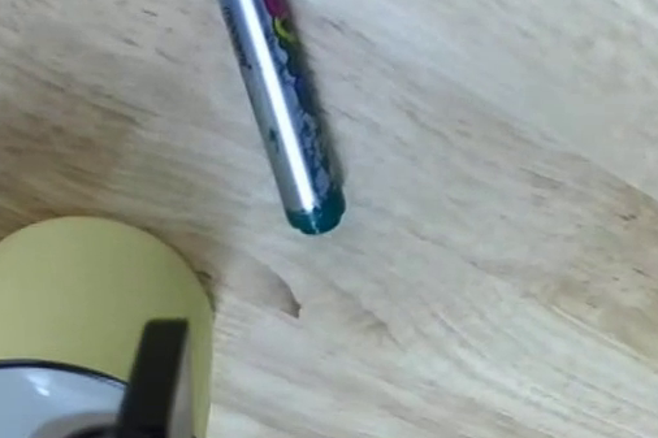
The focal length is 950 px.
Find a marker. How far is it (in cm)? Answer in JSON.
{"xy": [269, 43], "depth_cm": 26.9}
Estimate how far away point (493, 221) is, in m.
0.321
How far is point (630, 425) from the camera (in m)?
0.371
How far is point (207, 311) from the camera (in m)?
0.321
